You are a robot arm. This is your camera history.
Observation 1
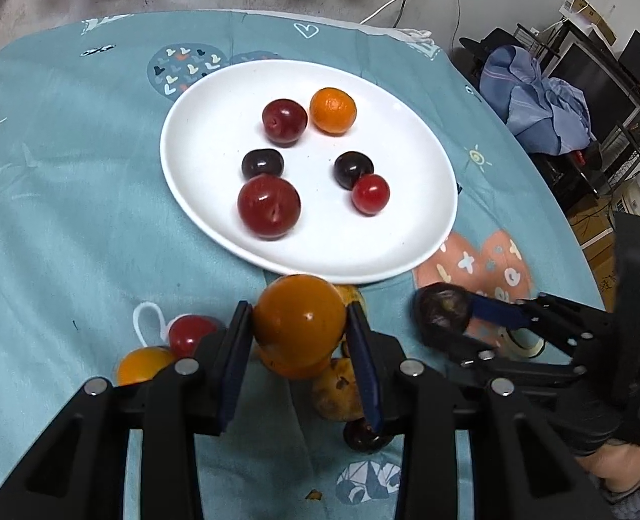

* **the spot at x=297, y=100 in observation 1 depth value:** 28.9 cm
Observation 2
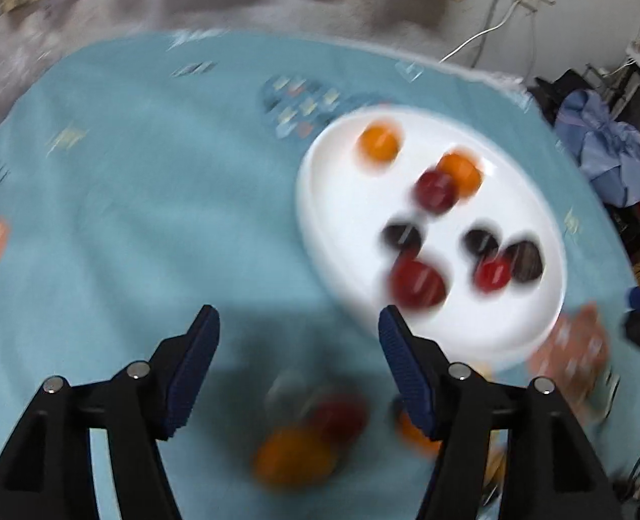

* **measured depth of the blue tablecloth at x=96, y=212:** 19.9 cm
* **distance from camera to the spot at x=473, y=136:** 29.3 cm
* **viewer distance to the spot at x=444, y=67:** 44.6 cm
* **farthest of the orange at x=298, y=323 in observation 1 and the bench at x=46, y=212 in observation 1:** the bench
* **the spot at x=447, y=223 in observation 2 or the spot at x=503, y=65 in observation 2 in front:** the spot at x=447, y=223 in observation 2
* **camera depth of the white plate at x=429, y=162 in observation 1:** 28.2 cm
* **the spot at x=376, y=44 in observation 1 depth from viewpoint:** 42.3 cm
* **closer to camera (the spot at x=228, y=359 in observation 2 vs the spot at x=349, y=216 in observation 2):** the spot at x=228, y=359 in observation 2
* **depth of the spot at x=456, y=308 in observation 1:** 19.6 cm
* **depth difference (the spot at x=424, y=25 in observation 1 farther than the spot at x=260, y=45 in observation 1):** 55.8 cm
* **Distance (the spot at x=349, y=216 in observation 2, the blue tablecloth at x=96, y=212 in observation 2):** 20.4 cm
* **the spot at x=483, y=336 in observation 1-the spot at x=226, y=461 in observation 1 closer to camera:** the spot at x=226, y=461 in observation 1
